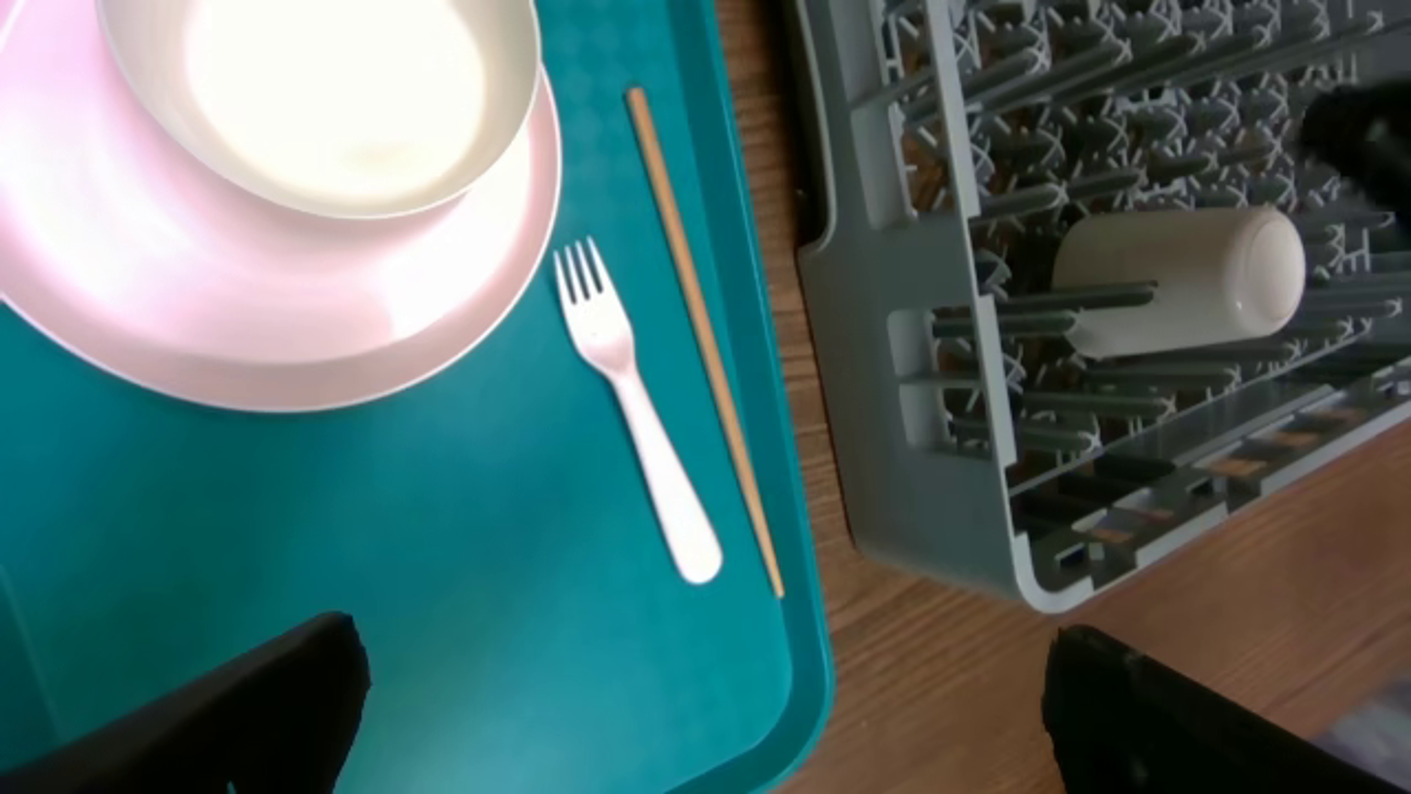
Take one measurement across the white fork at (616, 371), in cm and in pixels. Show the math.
Actual size ≈ 15.8 cm
Endpoints: (566, 247), (702, 582)
Size in the image = √((702 − 566)² + (582 − 247)²) = 362 px
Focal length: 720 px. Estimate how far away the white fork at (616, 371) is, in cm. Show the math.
Depth = focal length × actual size / size in the image = 720 × 15.8 / 362 = 31.4 cm
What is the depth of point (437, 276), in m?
0.27
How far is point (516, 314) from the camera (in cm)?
29.0
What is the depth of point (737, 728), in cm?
34.6
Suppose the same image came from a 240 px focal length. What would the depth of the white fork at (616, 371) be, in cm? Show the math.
Depth = focal length × actual size / size in the image = 240 × 15.8 / 362 = 10.5 cm
